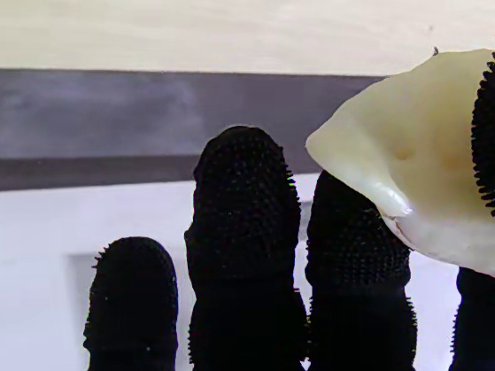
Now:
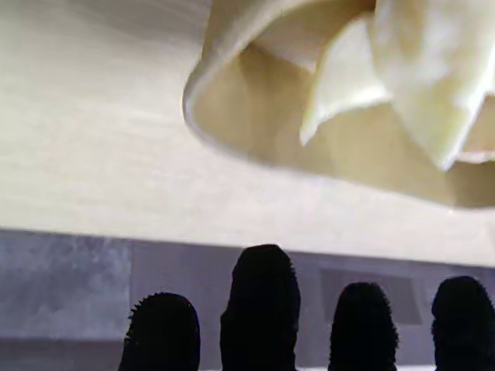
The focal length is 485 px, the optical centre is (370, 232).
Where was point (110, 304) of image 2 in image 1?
[188, 127]
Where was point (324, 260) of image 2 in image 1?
[355, 81]
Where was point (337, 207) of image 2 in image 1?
[368, 5]
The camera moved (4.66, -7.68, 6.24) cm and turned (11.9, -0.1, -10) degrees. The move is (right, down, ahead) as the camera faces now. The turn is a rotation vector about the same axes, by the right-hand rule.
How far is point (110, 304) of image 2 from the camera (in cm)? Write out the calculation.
Match in image 1: (188, 127)
Lens distortion: small
Corrected for the turn = (188, 127) rotated by (-11.9, 0.1, 10) degrees = (206, 200)
Disparity in y = 200 − 304 = -104 px
Pixels from centre = 200 − 232 = -32 px
Depth = (focal length × move down − pixels from centre × move ahead) / disparity = (485 × (-7.68) − (-32) × 6.24) / (-104) = (-3724.8 − (-199.68)) / (-104) = -3525.12 / (-104) = 33.9 cm
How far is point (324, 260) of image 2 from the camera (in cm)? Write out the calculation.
Match in image 1: (355, 81)
Lens distortion: small
Corrected for the turn = (355, 81) rotated by (-11.9, 0.1, 10) degrees = (373, 186)
Disparity in y = 186 − 260 = -74 px
Pixels from centre = 186 − 232 = -46 px
Depth = (focal length × move down − pixels from centre × move ahead) / disparity = (485 × (-7.68) − (-46) × 6.24) / (-74) = (-3724.8 − (-287.04)) / (-74) = -3437.76 / (-74) = 46.5 cm
